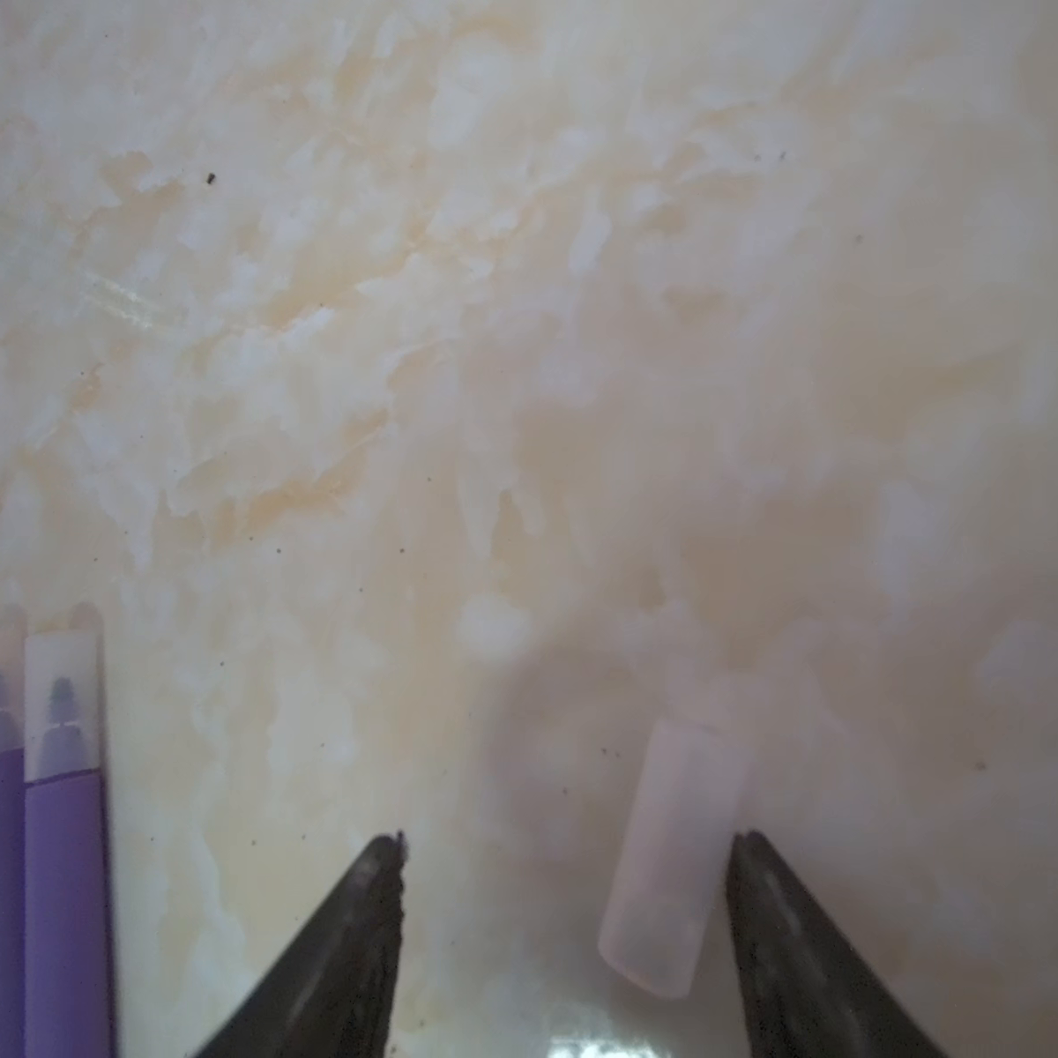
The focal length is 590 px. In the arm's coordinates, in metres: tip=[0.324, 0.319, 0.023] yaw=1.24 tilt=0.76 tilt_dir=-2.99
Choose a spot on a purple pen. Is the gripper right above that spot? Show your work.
Purple pen: at (65, 828)
Spot straight below the gripper: (597, 843)
Error right in the picture ≈ -0.139 m
Error up in the picture ≈ -0.010 m (measured parallel to the ground, though from here the point appears above the landing spot)
Picture right, in the arm's axes = (cos(yaw), sin(yaw)) = (cos(1.24), sin(1.24)) = (0.325, 0.946)
Picture up, in the arm's axes = (-sin(yaw), cos(yaw)) = (-0.946, 0.325)
Move = error right * picture right + error up * picture up = -0.139 * (0.325, 0.946) + (-0.010) * (-0.946, 0.325) = (-0.036, -0.135) m
New position = tip + move = (0.324, 0.319) + (-0.036, -0.135) = (0.288, 0.184) m
Length of the move = sqrt((-0.036)^2 + (-0.135)^2) = 0.140 m
Lined up (within 0.02 m)? 0.140 >= 0.02, so no
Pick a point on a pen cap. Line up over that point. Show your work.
Pen cap: at (65, 711)
Spot straight below the gripper: (597, 843)
Error right in the picture ≈ -0.148 m
Error up in the picture ≈ 0.017 m
Picture right, in the arm's axes = (cos(yaw), sin(yaw)) = (cos(1.24), sin(1.24)) = (0.325, 0.946)
Picture up, in the arm's axes = (-sin(yaw), cos(yaw)) = (-0.946, 0.325)
Move = error right * picture right + error up * picture up = -0.148 * (0.325, 0.946) + 0.017 * (-0.946, 0.325) = (-0.064, -0.134) m
New position = tip + move = (0.324, 0.319) + (-0.064, -0.134) = (0.260, 0.185) m
Length of the move = sqrt((-0.064)^2 + (-0.134)^2) = 0.148 m
Lined up before the move (within 0.02 m)? 0.148 >= 0.02, so no
